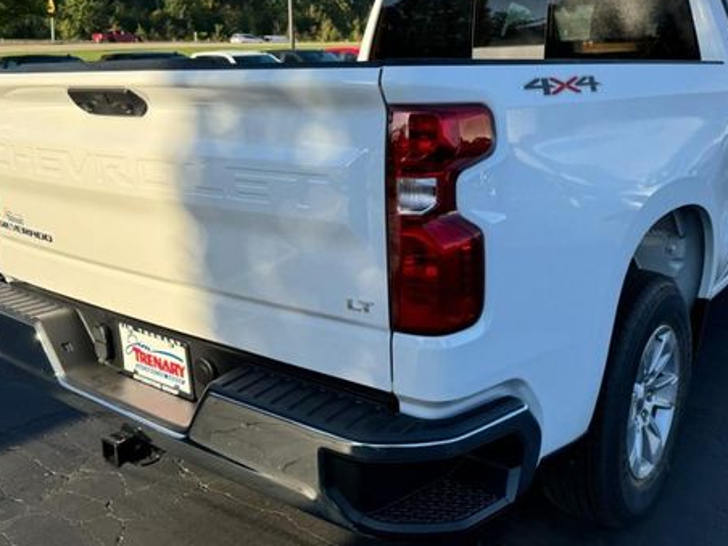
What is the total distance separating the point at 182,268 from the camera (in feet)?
7.83

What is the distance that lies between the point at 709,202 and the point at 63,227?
2.40 metres

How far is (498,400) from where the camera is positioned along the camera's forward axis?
2007 millimetres

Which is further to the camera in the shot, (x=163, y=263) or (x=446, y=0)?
(x=446, y=0)

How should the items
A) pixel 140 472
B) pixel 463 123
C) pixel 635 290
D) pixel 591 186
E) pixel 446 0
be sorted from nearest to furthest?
pixel 463 123 < pixel 591 186 < pixel 635 290 < pixel 140 472 < pixel 446 0

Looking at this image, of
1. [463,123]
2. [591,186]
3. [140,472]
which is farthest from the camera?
[140,472]

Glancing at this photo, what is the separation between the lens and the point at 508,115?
6.12 ft

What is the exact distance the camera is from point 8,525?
9.87ft

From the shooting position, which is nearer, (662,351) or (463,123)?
(463,123)

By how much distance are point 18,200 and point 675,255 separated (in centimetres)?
262

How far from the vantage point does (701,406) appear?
147 inches

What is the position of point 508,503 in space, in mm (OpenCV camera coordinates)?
(376, 598, 2041)

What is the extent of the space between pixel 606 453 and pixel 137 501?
1822 millimetres

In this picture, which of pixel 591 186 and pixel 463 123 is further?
pixel 591 186

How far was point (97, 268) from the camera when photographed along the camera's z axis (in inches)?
106

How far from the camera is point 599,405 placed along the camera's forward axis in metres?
2.42

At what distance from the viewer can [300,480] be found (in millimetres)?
2007

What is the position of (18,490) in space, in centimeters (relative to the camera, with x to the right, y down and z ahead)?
(-138, 87, 324)

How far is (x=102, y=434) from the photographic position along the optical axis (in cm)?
369

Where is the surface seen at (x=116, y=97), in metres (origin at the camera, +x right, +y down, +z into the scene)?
(-0.75, -0.53, 2.37)

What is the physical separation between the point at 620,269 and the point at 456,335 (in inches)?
28.8

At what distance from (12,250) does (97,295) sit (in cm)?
62

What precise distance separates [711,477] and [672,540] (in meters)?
0.50
